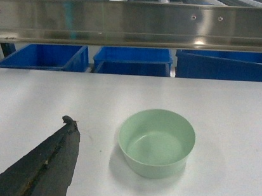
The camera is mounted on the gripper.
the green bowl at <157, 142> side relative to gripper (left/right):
left
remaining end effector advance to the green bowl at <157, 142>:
9.6 inches
